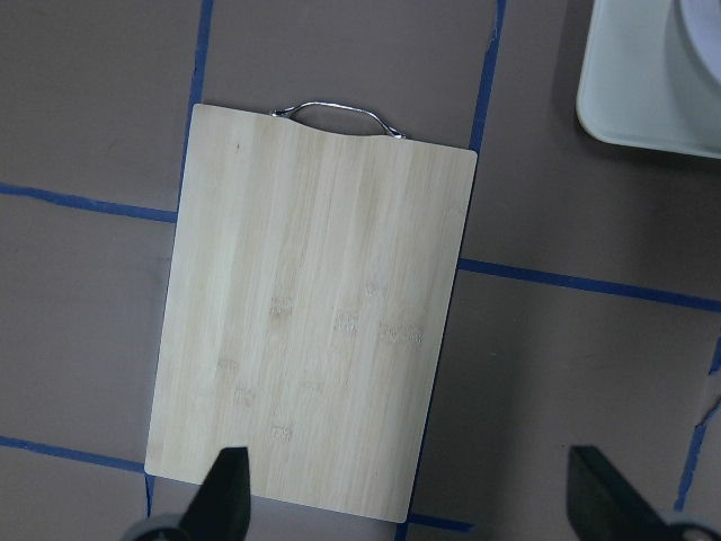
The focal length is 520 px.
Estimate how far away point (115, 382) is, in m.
0.481
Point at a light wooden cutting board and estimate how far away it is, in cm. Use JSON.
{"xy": [319, 237], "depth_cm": 44.9}
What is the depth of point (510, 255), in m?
0.450
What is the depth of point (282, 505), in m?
0.485
